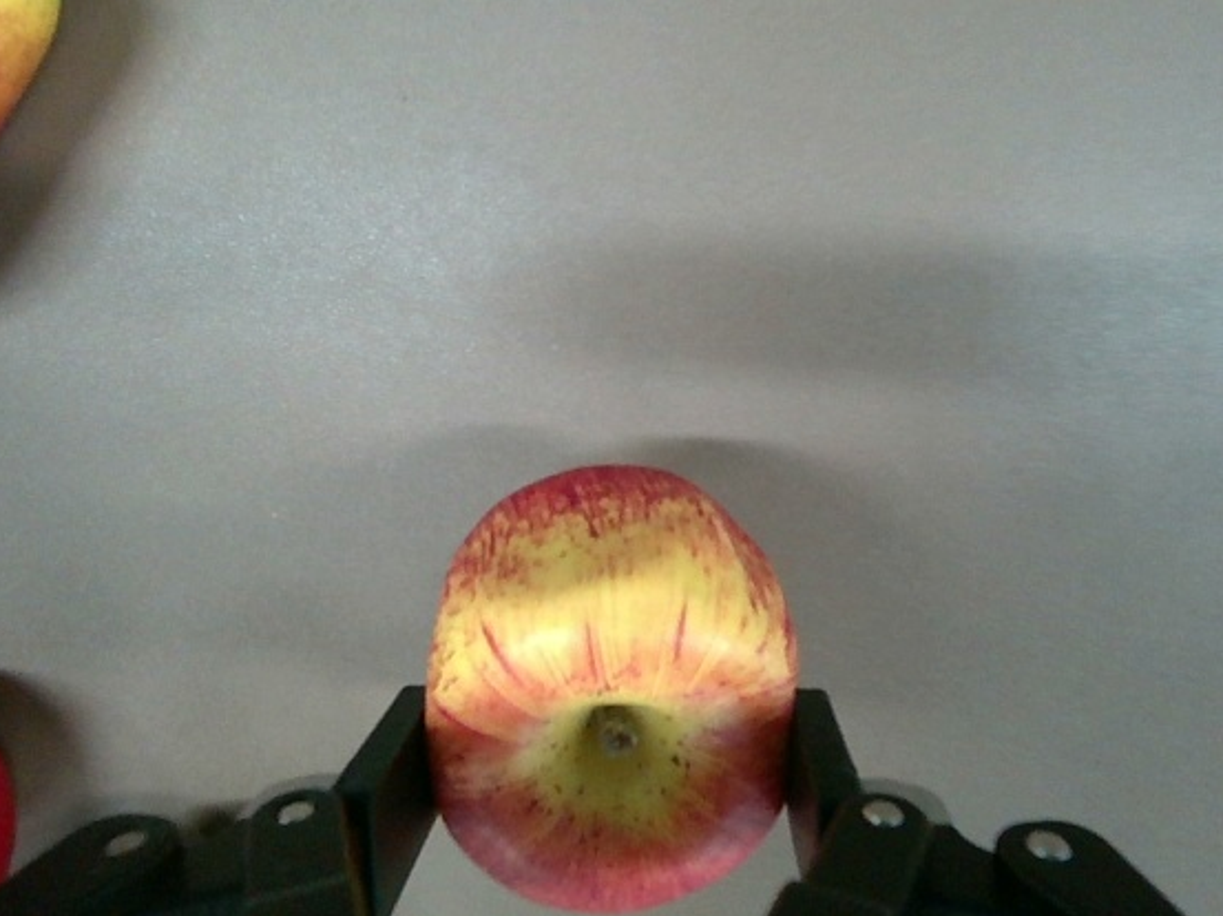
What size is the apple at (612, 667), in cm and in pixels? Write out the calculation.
Actual size ≈ 7.6 cm
Edge pixels: (586, 909), (635, 467)
Size in the image = √((635 - 586)² + (909 - 467)²) = 445 px
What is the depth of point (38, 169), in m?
0.203
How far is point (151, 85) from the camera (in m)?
0.200
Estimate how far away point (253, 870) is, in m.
0.099
